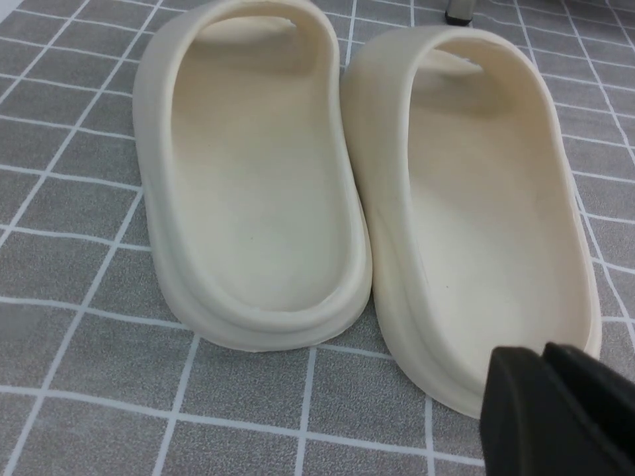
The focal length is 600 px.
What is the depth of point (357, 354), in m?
0.245
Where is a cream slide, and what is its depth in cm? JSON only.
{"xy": [474, 192], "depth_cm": 30.0}
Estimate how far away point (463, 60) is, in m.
0.312
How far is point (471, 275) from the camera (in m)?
0.260
